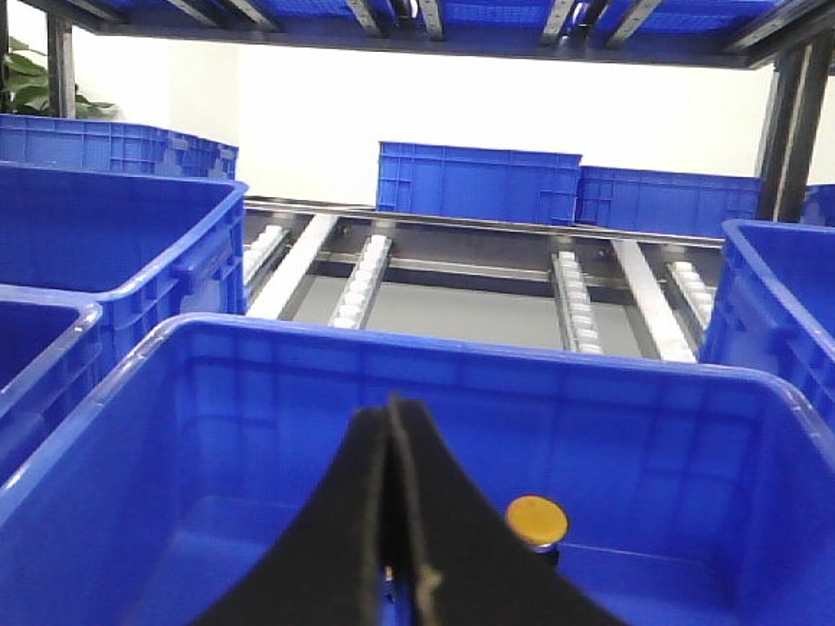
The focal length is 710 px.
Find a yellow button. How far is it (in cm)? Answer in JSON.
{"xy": [539, 518], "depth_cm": 45.5}
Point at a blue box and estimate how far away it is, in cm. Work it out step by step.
Pixel: (435, 180)
Endpoints: (378, 177), (575, 190)
Apparent span = √((575 - 378)² + (190 - 177)²) = 197 px
True span ≈ 41.4 cm
Depth = focal length · true span / apparent span = 710 · 41.4 / 197 = 149.2 cm
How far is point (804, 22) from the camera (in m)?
1.602
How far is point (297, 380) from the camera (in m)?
0.514
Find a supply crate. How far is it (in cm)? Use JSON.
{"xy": [691, 474], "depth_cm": 49.7}
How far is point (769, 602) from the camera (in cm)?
44.1
